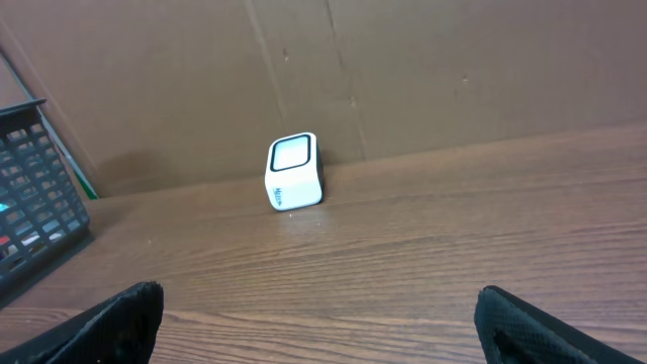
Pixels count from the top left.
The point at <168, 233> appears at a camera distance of 60.4 centimetres.
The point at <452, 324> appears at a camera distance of 28.1 centimetres.
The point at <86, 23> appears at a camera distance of 69.2 centimetres.
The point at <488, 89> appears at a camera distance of 52.8 centimetres.
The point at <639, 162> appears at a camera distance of 40.3 centimetres.
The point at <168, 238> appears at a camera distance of 58.2 centimetres.
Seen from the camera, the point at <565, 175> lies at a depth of 42.1 centimetres.
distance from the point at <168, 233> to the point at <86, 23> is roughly 49.1 centimetres
